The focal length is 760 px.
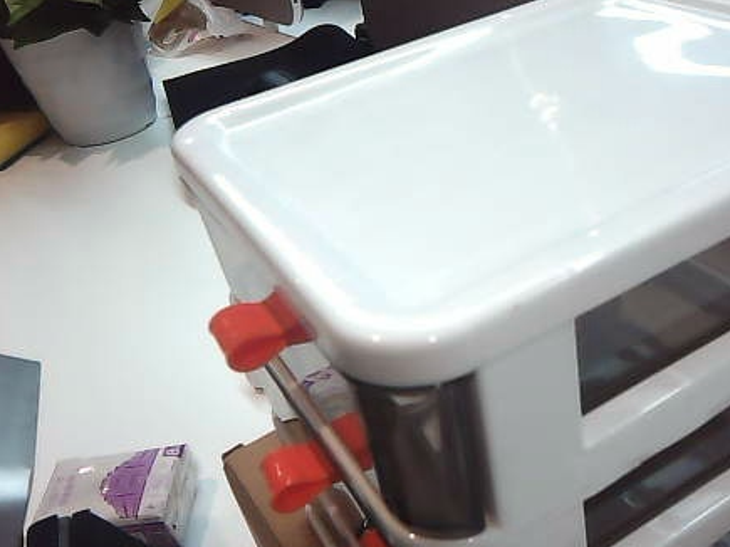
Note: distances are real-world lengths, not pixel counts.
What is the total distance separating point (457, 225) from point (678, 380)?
6.0cm

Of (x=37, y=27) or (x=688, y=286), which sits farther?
(x=37, y=27)

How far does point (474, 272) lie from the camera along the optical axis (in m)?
0.13

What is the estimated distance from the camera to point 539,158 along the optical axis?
0.16 meters

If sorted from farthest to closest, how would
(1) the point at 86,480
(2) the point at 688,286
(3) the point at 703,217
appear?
(1) the point at 86,480, (2) the point at 688,286, (3) the point at 703,217

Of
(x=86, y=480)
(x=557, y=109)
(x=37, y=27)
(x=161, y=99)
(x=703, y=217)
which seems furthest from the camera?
(x=161, y=99)

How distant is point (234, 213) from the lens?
168 millimetres

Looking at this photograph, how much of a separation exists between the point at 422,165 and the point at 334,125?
0.117 feet

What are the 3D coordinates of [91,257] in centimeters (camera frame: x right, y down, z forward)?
(-24.5, -1.4, 71.2)

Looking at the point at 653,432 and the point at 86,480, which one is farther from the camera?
the point at 86,480

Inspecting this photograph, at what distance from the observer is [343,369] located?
0.13 meters

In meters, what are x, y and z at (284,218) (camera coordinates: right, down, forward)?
(-0.016, -0.011, 0.159)

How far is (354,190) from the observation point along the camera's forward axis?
0.536ft

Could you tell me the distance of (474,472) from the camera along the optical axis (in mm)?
138

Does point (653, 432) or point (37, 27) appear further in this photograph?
point (37, 27)

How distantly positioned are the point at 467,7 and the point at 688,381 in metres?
0.70

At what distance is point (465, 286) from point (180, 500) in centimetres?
33.1

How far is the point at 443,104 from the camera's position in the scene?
0.629 ft

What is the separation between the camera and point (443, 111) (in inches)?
7.42

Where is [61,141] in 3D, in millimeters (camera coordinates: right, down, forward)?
(-372, -161, 982)

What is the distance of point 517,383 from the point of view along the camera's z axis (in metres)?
0.13

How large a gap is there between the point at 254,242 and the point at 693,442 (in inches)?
4.76

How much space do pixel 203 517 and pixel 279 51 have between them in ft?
2.45
